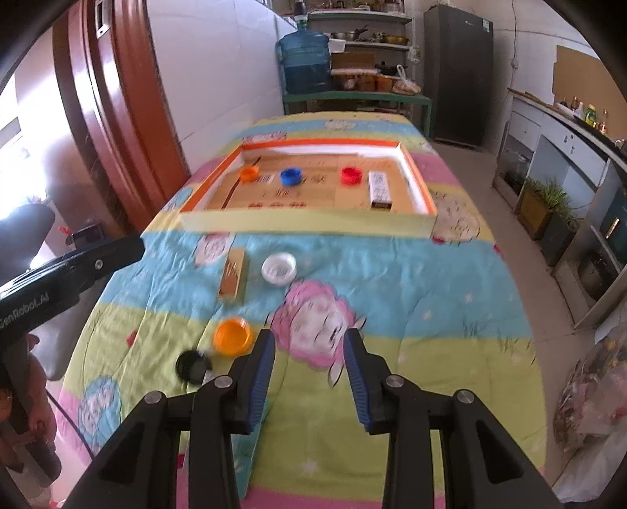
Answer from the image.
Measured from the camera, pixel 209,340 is 0.187m away.
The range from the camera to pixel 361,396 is 0.079m.
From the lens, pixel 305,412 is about 0.146m away.
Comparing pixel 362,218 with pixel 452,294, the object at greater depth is pixel 362,218.
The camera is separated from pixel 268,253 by 0.244m.
